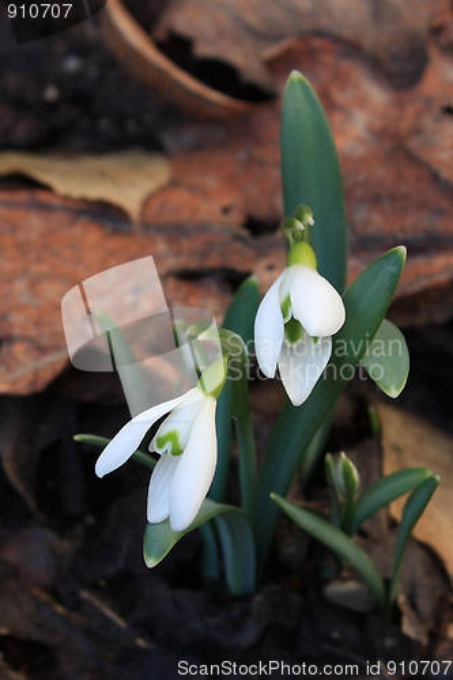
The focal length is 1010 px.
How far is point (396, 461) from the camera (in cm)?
29.3
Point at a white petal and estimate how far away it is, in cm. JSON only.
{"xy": [195, 469], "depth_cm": 19.9}
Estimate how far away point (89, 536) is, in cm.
29.2
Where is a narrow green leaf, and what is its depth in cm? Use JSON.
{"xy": [328, 386], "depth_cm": 23.8}
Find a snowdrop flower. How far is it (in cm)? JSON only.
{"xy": [174, 450], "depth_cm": 20.4}
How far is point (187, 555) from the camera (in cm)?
27.9
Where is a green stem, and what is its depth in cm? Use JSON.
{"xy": [245, 437], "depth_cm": 23.8}
